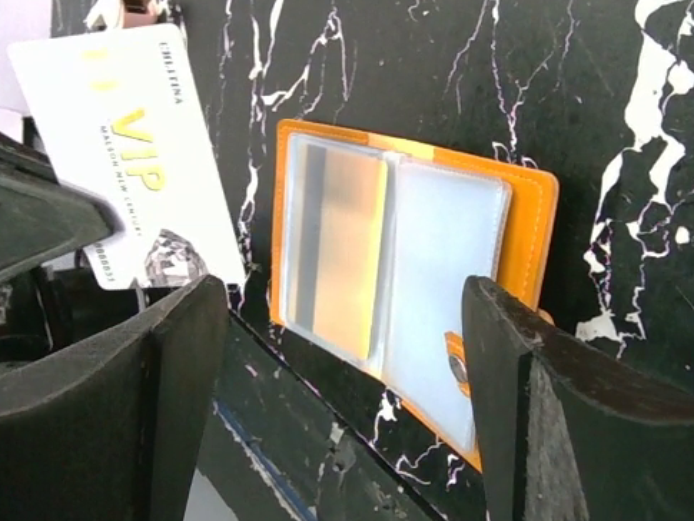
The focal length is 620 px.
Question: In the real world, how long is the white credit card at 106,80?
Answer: 8 cm

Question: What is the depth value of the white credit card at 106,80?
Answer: 18 cm

